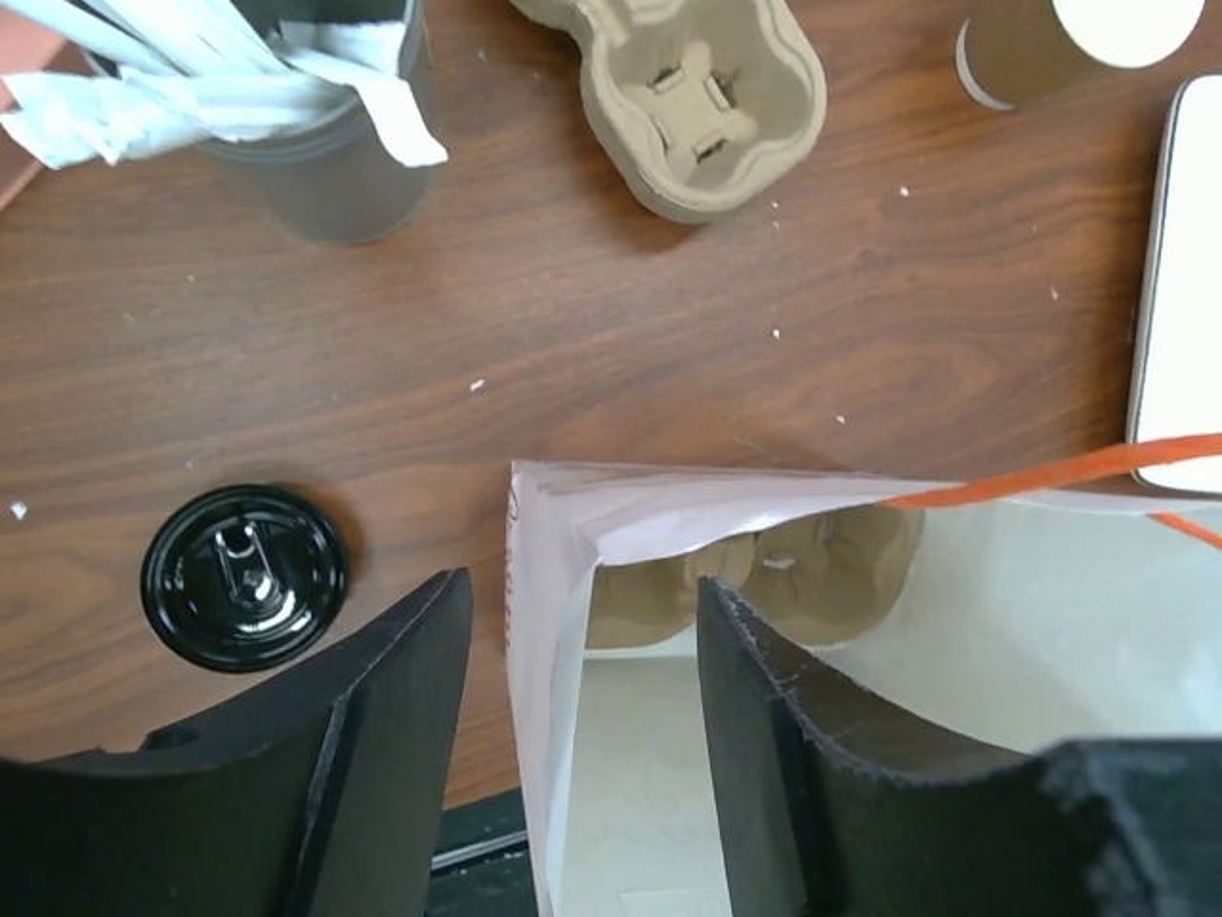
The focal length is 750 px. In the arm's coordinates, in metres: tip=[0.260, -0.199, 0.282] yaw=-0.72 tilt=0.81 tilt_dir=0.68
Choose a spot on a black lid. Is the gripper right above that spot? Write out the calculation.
Black lid: pixel (243, 577)
Spot straight below the gripper: (517, 485)
Offset right in the image ≈ -0.137 m
Offset up in the image ≈ -0.043 m
Image right, in the arm's axes = (cos(yaw), sin(yaw)) = (cos(-0.72), sin(-0.72)) = (0.752, -0.659)
Image up, in the arm's axes = (-sin(yaw), cos(yaw)) = (0.659, 0.752)
Move = offset right × image right + offset up × image up = -0.137 × (0.752, -0.659) + (-0.043) × (0.659, 0.752) = (-0.131, 0.058) m
Target = tip + move = (0.260, -0.199) + (-0.131, 0.058) = (0.129, -0.141) m
Length of the move = √((-0.131)² + 0.058²) = 0.143 m
Lined up (within 0.02 m)? 0.143 ≥ 0.02, so no
